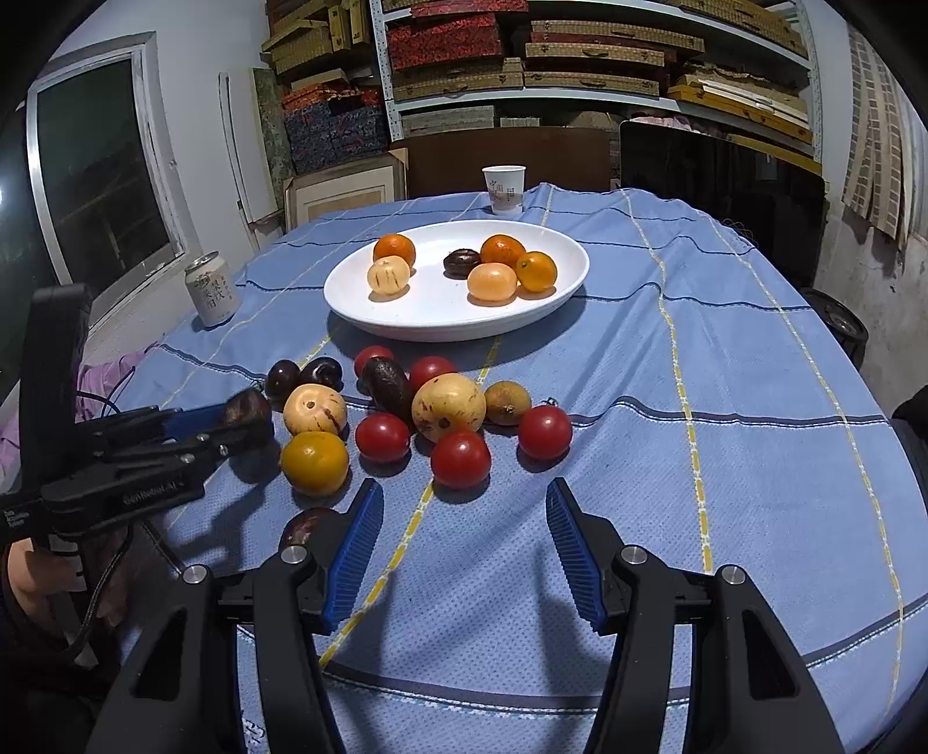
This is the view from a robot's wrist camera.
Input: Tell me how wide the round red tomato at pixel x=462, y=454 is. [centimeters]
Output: 2.9 cm
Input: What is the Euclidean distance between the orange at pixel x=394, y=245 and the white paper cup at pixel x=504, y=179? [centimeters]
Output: 29.0 cm
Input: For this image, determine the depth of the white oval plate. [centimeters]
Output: 30.9 cm
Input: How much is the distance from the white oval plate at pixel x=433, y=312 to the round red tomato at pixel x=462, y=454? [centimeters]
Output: 17.3 cm
